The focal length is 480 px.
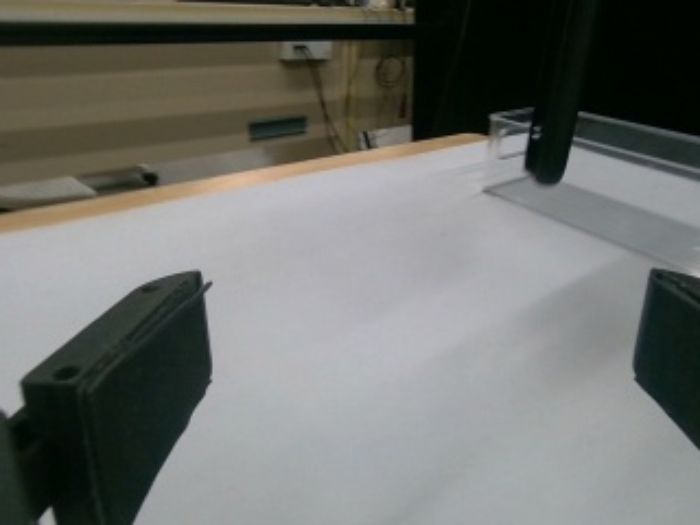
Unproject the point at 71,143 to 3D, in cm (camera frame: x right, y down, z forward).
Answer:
(-74.1, -31.8, 129.2)

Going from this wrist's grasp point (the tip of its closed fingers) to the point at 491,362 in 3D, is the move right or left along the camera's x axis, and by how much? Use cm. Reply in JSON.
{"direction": "right", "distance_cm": 5.9}

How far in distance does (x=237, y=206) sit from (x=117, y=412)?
362 mm

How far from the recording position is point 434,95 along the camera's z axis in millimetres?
1482

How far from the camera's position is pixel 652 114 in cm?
93.4

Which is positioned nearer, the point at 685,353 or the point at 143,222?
the point at 685,353

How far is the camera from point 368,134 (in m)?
1.801

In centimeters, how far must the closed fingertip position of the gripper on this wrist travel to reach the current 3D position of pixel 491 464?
11.6

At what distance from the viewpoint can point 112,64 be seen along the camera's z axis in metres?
1.256

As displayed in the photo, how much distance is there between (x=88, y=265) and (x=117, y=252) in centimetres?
2.2

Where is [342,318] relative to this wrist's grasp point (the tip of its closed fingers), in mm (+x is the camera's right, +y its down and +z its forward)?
(-19, 25, 163)

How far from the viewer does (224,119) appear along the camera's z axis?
58.65 inches

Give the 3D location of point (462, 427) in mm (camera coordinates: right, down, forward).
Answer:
(50, 73, 206)

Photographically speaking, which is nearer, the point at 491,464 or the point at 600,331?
the point at 491,464

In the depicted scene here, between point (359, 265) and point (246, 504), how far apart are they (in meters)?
0.184

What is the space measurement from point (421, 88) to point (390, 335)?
4.586ft

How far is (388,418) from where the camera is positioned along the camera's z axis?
211 millimetres

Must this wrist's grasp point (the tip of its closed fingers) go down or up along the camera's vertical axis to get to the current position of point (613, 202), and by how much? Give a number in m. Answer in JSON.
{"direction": "up", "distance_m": 0.055}

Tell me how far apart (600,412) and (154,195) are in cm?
43.2

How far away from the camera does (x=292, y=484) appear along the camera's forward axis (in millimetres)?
182

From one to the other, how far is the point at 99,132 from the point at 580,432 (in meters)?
1.424

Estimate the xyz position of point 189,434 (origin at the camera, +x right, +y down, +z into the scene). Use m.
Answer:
(-0.067, 0.072, 0.203)

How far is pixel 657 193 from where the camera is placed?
0.333 meters

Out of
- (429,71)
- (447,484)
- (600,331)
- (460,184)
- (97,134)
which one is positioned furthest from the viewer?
(429,71)

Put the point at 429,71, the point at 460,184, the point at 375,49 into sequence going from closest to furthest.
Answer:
the point at 460,184 < the point at 429,71 < the point at 375,49

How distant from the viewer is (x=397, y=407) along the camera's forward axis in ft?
0.710

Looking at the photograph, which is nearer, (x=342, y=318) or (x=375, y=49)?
(x=342, y=318)
